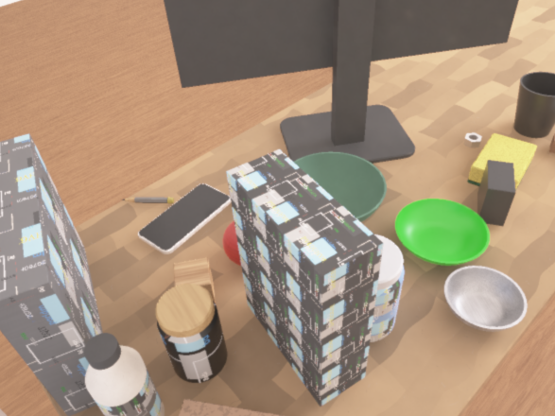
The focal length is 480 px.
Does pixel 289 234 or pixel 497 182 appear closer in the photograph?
pixel 289 234

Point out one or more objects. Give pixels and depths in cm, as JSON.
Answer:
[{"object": "bowl", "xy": [442, 232], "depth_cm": 70.4}, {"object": "cup", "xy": [539, 107], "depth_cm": 81.4}, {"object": "box", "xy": [306, 271], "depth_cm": 40.0}]

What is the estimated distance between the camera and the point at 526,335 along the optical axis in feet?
5.111

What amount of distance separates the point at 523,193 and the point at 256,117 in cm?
193.7

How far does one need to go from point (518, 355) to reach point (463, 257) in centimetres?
105.2

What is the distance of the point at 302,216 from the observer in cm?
42.6

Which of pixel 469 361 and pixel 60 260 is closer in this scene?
pixel 60 260

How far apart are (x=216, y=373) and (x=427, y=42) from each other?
1.980 ft

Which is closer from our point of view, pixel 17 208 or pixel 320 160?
pixel 17 208

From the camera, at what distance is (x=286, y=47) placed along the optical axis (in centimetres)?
74.9

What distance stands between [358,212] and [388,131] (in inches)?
8.61

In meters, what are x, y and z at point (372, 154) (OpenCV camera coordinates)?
(0.165, -0.093, 0.837)

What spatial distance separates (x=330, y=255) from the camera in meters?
0.391

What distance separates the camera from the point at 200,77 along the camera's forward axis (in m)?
0.756

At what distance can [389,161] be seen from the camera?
83.7 centimetres

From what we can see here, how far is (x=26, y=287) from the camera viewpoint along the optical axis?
0.405 metres

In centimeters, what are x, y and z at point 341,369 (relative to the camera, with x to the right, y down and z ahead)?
(6.7, 16.7, 50.3)

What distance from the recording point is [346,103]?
31.73 inches
